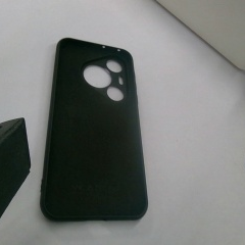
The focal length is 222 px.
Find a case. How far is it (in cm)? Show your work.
Location: (95, 142)
Edges: (48, 129), (140, 129)
Apparent size = 140 - 48 = 92 px
Real size ≈ 8.1 cm
Depth = focal length · real size / apparent size = 222 · 8.1 / 92 = 19.5 cm
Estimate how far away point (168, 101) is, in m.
0.24
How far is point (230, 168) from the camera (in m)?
0.22
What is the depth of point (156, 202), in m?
0.18
